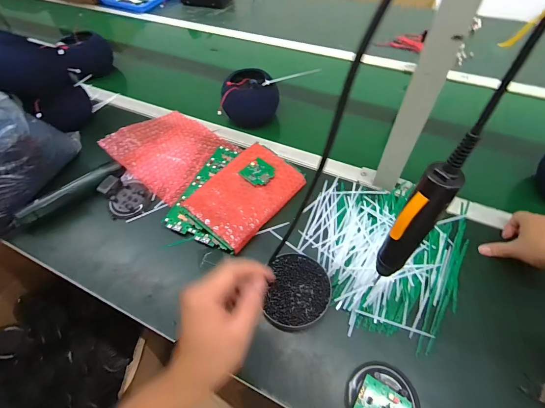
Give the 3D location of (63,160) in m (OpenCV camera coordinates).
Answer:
(-0.458, -0.096, 0.633)

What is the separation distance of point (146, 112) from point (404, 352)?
72.3 centimetres

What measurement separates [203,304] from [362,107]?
0.63m

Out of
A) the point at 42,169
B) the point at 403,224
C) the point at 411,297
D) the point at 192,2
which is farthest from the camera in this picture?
the point at 192,2

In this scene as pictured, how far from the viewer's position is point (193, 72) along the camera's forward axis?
34.84 inches

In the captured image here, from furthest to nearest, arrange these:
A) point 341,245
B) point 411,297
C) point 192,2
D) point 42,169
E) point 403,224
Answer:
1. point 192,2
2. point 42,169
3. point 341,245
4. point 411,297
5. point 403,224

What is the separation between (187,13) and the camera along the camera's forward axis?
109.2cm

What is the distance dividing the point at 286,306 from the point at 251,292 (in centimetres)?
15.6

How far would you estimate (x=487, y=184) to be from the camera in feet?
2.04

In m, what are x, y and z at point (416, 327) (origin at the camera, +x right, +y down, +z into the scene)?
(0.209, 0.180, 0.421)

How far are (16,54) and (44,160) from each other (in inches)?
8.81

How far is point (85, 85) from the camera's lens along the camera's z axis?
81.5 cm

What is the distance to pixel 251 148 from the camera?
1.885ft

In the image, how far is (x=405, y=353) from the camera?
0.41 m

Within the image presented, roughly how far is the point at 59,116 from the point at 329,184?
62.4 cm

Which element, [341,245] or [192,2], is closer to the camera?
[341,245]

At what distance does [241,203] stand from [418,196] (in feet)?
1.06

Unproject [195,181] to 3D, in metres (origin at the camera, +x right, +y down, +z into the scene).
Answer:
(-0.157, -0.046, 0.588)

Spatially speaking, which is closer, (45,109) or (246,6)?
(45,109)

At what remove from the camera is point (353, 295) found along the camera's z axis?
44.3 centimetres

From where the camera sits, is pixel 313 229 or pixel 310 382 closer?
pixel 310 382

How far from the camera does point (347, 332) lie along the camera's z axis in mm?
421

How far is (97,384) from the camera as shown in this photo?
0.88 m
